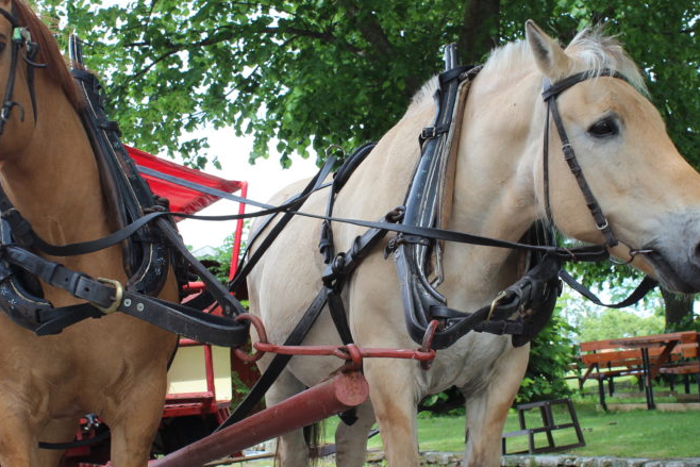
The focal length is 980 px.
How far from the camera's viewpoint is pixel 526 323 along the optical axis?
140 inches

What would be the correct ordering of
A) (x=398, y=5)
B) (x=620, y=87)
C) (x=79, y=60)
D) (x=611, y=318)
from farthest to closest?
(x=611, y=318)
(x=398, y=5)
(x=79, y=60)
(x=620, y=87)

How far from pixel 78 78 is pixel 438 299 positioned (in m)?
1.63

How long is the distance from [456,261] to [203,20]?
30.6ft

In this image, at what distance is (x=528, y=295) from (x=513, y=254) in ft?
0.95

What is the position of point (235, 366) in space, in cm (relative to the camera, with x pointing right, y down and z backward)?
(-80, 94, -688)

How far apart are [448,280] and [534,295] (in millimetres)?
316

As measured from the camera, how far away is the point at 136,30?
1234cm

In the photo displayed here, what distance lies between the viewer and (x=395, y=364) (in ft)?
11.4

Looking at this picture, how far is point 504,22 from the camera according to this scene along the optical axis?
1124cm

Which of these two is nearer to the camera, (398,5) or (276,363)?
(276,363)

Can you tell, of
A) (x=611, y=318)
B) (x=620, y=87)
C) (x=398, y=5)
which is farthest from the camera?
(x=611, y=318)

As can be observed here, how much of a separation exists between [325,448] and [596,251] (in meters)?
2.51

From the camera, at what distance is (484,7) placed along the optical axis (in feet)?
35.6

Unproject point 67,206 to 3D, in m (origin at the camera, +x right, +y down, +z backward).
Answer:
(-0.99, -0.09, -3.42)

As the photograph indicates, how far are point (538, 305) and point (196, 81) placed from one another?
9148 mm

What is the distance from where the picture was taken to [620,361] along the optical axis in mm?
14381

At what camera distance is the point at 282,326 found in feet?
15.3

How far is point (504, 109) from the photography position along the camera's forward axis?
3.60m

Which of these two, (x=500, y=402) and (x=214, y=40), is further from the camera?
(x=214, y=40)

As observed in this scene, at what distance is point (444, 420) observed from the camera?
1445 centimetres

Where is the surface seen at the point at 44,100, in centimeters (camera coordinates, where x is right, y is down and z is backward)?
(-105, -46, -335)
